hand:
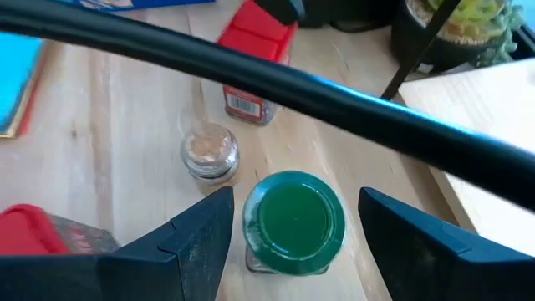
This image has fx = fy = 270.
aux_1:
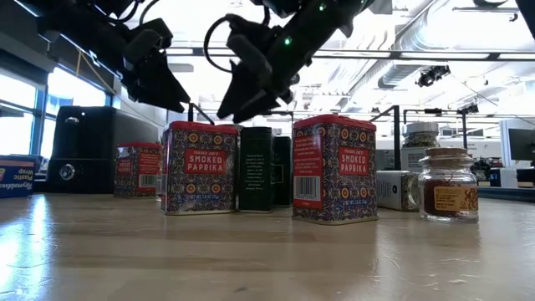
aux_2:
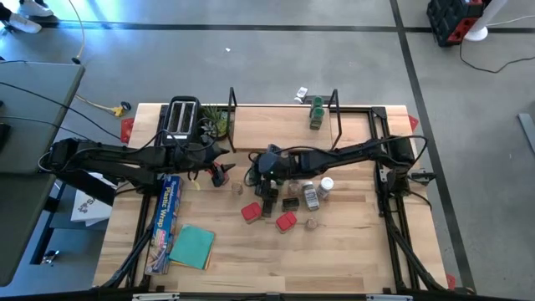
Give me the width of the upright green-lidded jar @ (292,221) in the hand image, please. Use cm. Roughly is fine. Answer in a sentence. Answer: The width of the upright green-lidded jar @ (292,221) in the hand image is 4 centimetres.
